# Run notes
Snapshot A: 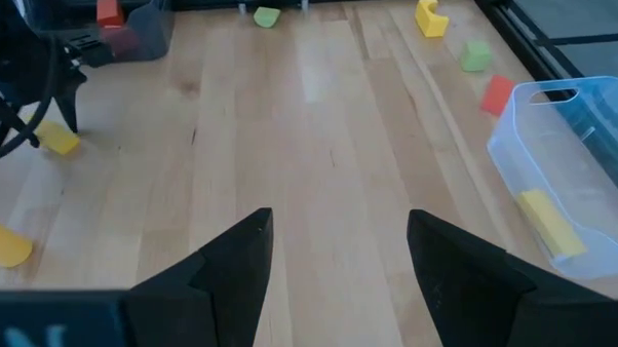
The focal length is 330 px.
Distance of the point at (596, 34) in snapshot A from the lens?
~2057mm
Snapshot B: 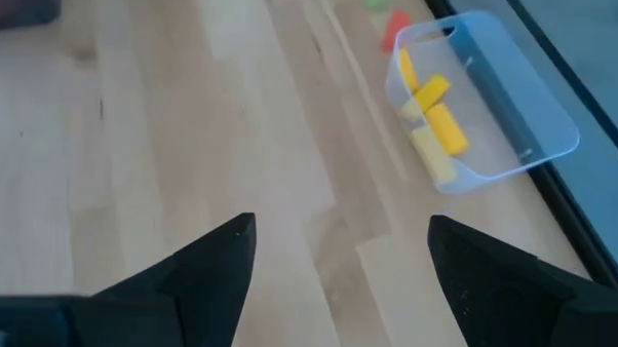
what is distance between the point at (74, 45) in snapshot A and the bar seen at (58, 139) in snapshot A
~110mm
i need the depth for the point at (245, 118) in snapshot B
~415mm
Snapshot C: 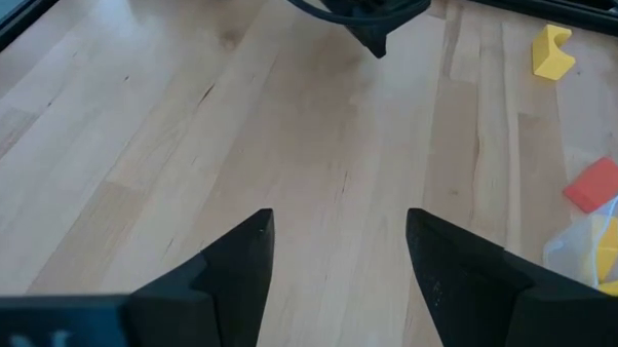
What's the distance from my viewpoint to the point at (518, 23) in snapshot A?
~536mm
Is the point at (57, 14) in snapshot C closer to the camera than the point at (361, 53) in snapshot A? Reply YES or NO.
YES
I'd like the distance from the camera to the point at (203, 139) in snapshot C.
~325mm
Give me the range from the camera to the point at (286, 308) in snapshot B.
~337mm
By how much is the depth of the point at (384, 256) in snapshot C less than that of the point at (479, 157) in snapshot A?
117mm
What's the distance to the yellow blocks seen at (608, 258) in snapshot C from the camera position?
~243mm
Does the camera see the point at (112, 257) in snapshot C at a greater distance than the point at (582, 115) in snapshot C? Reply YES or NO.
NO
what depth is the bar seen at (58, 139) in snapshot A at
~388mm
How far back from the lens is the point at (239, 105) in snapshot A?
~446mm
